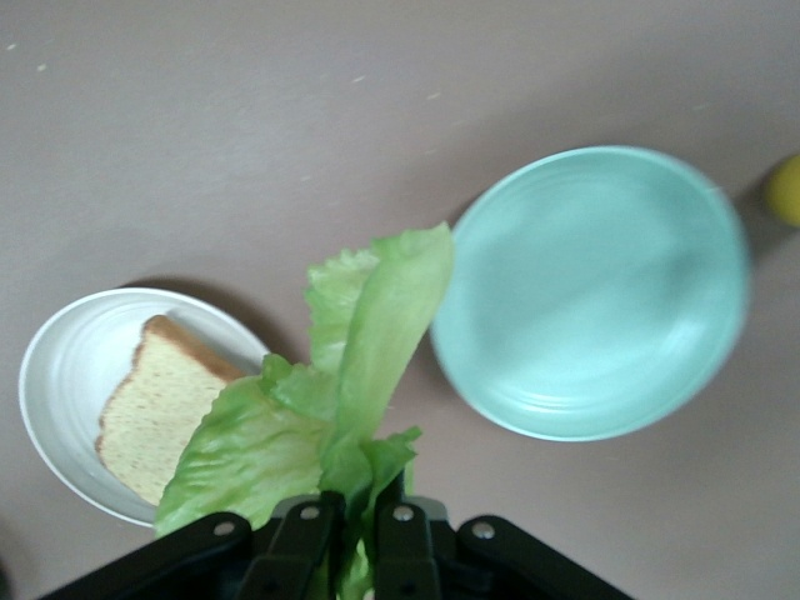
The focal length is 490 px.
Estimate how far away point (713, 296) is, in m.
0.314
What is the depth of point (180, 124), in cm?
30.6
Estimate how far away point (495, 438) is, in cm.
37.1
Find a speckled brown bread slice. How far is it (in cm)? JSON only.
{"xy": [154, 411], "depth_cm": 33.9}
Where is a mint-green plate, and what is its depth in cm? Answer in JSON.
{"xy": [593, 309], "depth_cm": 33.0}
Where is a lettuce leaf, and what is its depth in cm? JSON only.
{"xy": [288, 431], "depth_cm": 15.3}
